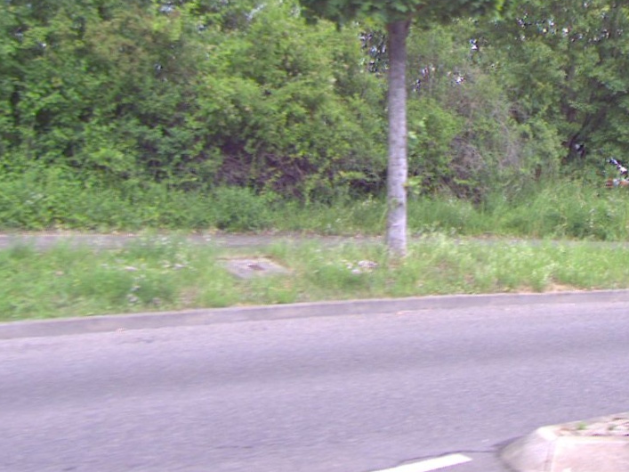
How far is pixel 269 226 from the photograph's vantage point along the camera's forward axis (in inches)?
558

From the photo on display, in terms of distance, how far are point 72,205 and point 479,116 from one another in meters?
8.93

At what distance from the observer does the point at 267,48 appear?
16.4m

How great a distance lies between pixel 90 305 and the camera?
27.9 feet

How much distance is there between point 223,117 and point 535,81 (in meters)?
8.64

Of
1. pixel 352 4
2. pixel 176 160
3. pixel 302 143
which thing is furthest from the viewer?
pixel 302 143

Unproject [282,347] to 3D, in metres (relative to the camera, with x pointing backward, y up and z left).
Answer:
(-7.46, -0.90, 0.27)

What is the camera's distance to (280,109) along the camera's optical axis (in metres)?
16.4

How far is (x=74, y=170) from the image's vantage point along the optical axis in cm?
1444

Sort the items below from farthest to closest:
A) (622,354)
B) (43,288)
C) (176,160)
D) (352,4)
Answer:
(176,160)
(352,4)
(43,288)
(622,354)

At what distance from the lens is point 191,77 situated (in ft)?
50.9

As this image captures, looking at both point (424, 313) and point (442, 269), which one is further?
point (442, 269)

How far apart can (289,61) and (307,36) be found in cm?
62

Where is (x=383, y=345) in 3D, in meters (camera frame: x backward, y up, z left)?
(-7.50, -0.90, -0.59)

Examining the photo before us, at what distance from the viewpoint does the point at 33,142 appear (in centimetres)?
1475

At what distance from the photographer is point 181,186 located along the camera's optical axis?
1506 cm

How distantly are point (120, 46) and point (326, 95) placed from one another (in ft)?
13.1

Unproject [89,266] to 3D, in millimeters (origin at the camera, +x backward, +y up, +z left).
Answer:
(-9422, -309, 2396)

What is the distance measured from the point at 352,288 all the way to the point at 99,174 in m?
6.29

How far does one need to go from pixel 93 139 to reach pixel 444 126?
7201mm

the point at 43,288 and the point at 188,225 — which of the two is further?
the point at 188,225

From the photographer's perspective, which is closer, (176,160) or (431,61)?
(176,160)

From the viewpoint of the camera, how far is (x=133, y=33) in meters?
15.0
